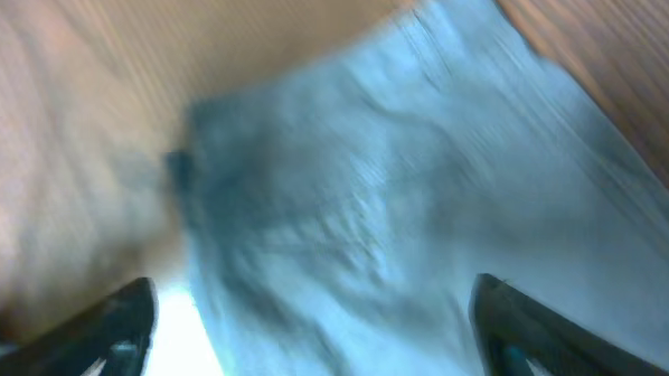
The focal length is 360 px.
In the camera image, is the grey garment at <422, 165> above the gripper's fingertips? Yes.
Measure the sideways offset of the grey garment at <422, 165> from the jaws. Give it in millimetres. 69mm to the right.
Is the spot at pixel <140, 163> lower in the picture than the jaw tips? No.
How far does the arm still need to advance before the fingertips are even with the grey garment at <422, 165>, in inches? Around 5.4in.
